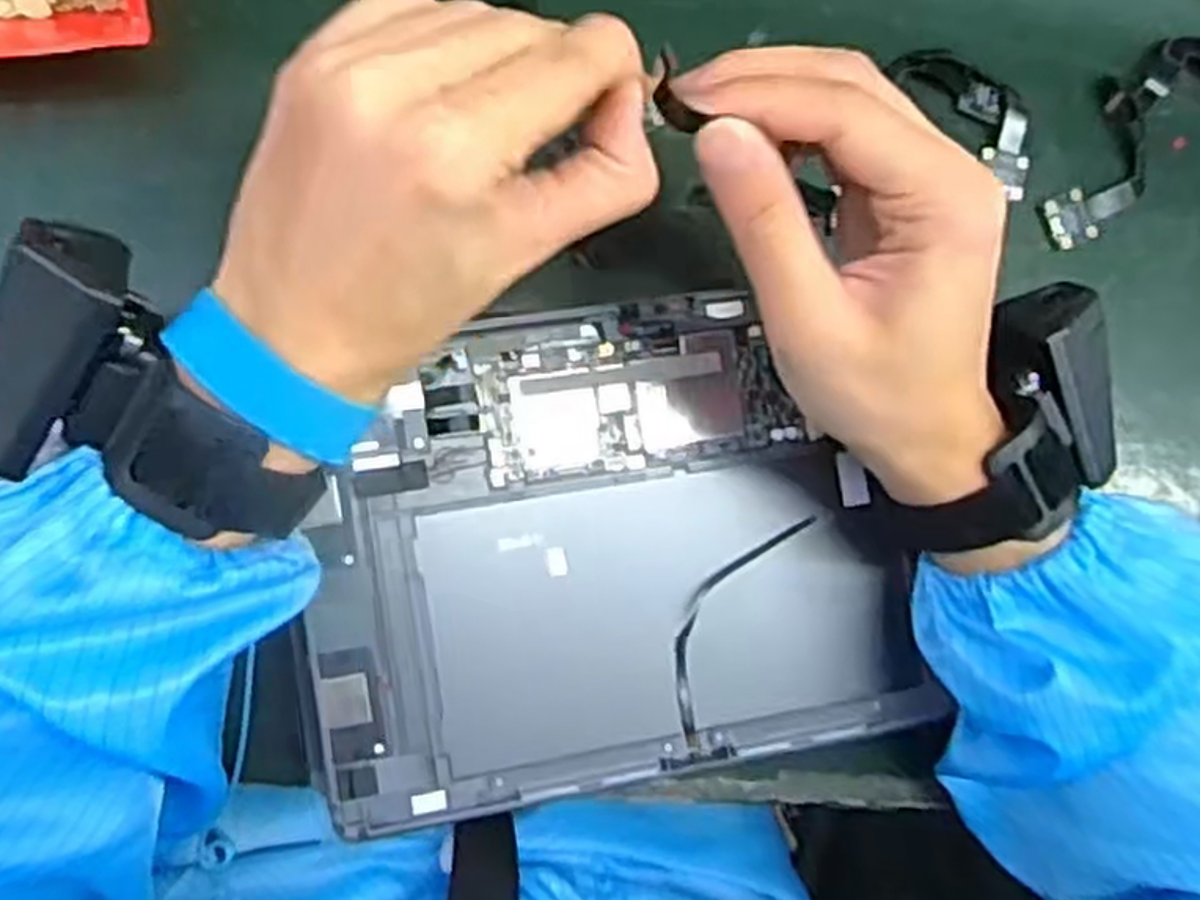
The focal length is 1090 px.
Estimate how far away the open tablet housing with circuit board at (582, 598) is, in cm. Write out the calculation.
Opposite edges: (304, 679), (906, 559)
True size ≈ 21.7 cm
Size in pixels = √((906 − 304)² + (679 − 559)²) = 614 px
Distance = focal length × true size / size in pixels = 1090 × 21.7 / 614 = 38.5 cm
